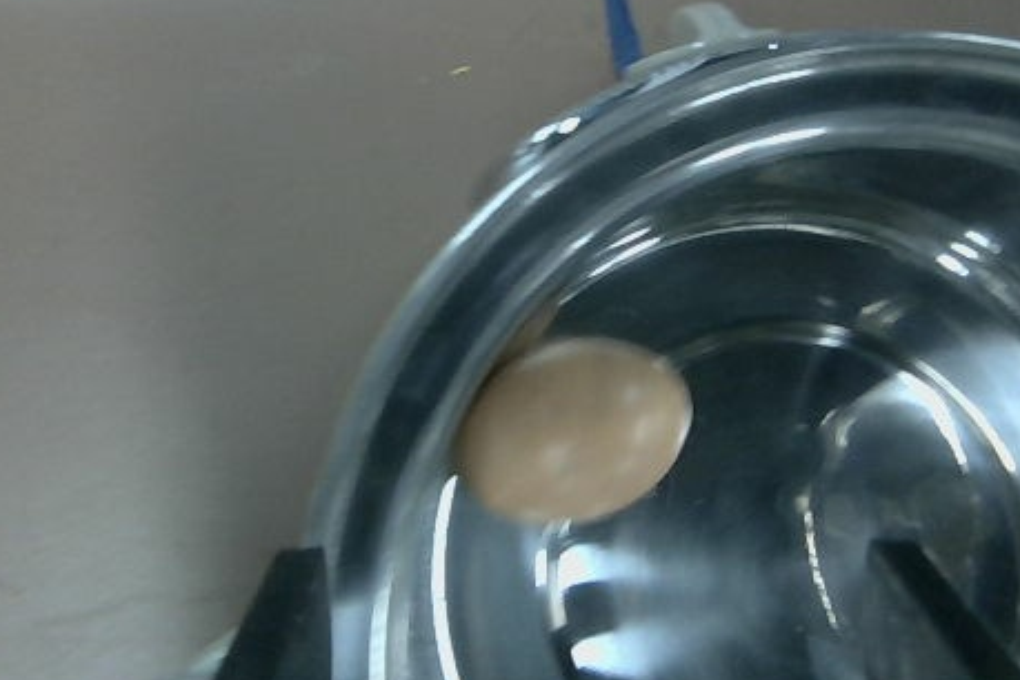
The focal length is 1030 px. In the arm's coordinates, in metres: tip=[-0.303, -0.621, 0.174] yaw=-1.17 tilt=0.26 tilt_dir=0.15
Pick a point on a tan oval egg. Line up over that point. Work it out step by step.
Tan oval egg: at (578, 425)
Spot straight below the gripper: (551, 520)
Offset right in the picture ≈ 0.005 m
Offset up in the picture ≈ 0.021 m
Picture right, in the arm's axes = (cos(yaw), sin(yaw)) = (cos(-1.17), sin(-1.17)) = (0.390, -0.921)
Picture up, in the arm's axes = (-sin(yaw), cos(yaw)) = (0.921, 0.390)
Move = offset right * picture right + offset up * picture up = 0.005 * (0.390, -0.921) + 0.021 * (0.921, 0.390) = (0.021, 0.004) m
Target = tip + move = (-0.303, -0.621) + (0.021, 0.004) = (-0.282, -0.617) m
Length of the move = sqrt(0.021^2 + 0.004^2) = 0.021 m
Lined up already (within 0.02 m)? 0.021 >= 0.02, so no
